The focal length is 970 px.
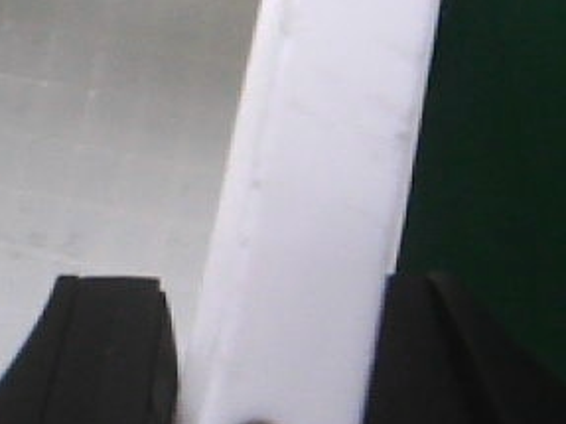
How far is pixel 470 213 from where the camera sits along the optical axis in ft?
1.13

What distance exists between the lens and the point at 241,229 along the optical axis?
0.09 metres

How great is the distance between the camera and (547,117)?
1.121 feet

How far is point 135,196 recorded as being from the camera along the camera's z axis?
30.2cm

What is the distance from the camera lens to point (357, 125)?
0.10 metres

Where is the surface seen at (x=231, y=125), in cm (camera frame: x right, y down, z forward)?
(-1.6, -2.7, 29.9)

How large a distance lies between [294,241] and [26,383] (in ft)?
0.09

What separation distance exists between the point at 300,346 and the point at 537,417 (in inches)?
0.86

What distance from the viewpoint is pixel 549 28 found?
0.34 meters

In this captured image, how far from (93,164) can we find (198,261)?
0.04m

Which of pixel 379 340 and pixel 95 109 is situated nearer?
pixel 379 340

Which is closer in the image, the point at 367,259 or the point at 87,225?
the point at 367,259

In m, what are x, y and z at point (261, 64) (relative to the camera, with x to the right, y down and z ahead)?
(-0.002, -0.015, 0.098)

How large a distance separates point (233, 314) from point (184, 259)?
208 millimetres

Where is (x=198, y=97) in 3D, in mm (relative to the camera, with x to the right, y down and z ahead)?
(-27, -36, 301)

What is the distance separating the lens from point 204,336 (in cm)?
9.6

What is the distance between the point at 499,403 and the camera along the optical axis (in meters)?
0.08

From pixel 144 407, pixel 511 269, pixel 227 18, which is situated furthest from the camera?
pixel 511 269

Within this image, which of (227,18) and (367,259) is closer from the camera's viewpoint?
(367,259)

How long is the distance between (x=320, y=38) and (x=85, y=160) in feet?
0.72

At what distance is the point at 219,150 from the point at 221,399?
0.689ft

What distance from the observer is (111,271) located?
0.30 m

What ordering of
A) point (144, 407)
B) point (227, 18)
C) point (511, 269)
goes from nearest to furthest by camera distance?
1. point (144, 407)
2. point (227, 18)
3. point (511, 269)
